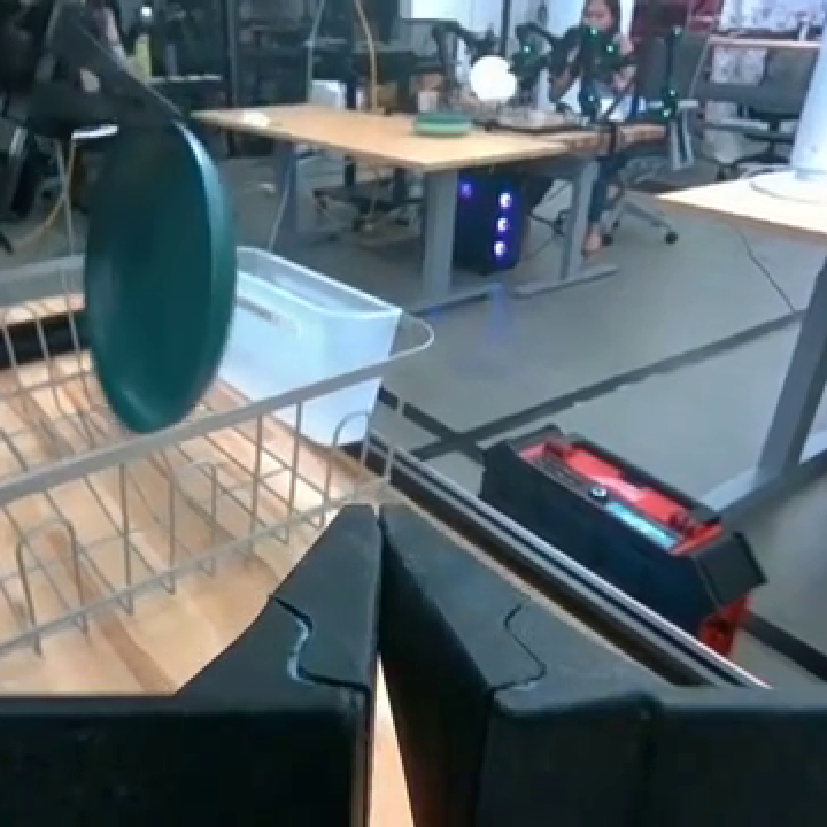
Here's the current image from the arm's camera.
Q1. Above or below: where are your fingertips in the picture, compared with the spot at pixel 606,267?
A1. below

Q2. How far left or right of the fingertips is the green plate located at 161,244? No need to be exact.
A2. left by 11 centimeters

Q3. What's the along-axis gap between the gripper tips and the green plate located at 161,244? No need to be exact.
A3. ~37 centimeters

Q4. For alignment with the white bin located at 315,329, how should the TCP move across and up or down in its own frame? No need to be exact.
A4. left by 2 centimeters; down by 7 centimeters

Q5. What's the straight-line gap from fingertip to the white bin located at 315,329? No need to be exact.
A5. ~40 centimeters

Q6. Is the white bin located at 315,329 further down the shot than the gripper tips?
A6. no

